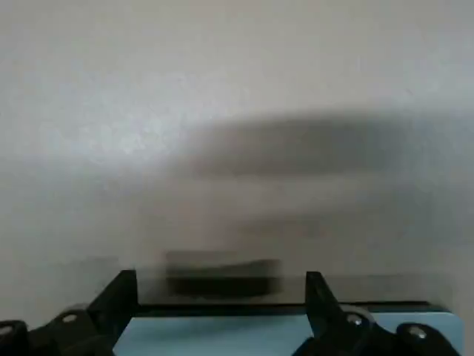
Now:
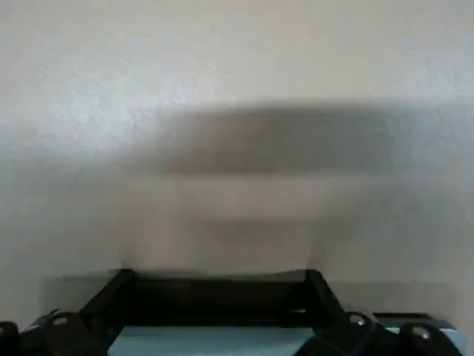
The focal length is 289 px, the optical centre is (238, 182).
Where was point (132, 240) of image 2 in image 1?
[173, 252]
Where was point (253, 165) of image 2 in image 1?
[270, 185]
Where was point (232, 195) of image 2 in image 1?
[254, 211]
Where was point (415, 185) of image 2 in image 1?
[410, 195]
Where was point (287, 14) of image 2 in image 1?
[292, 63]
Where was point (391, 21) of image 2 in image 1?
[378, 62]
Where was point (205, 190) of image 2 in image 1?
[232, 208]
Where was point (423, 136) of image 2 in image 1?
[413, 155]
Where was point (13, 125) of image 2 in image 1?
[78, 163]
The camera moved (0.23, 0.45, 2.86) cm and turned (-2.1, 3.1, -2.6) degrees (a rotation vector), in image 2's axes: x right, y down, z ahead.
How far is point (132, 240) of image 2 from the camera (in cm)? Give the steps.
Match in image 1: (173, 252)
Lens distortion: small
With the camera's turn undone = (173, 252) rotated by (2.1, -3.1, 2.6) degrees = (154, 238)
Parallax in x = 154 - 132 = 22 px
Pixels from centre = 154 - 238 = -84 px
Depth = (focal length * move right - pixels from centre * move ahead) / parallax = (289 * 0.23 - (-84) * 2.86) / 22 = (66.47 - (-240.24)) / 22 = 306.71 / 22 = 13.9 cm
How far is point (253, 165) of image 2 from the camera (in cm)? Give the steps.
Match in image 1: (270, 185)
Lens distortion: small
With the camera's turn undone = (270, 185) rotated by (2.1, -3.1, 2.6) degrees = (254, 176)
Parallax in y = 176 - 165 = 11 px
Pixels from centre = 176 - 182 = -6 px
Depth = (focal length * move down - pixels from centre * move ahead) / parallax = (289 * 0.45 - (-6) * 2.86) / 11 = (130.05 - (-17.16)) / 11 = 147.21 / 11 = 13.4 cm
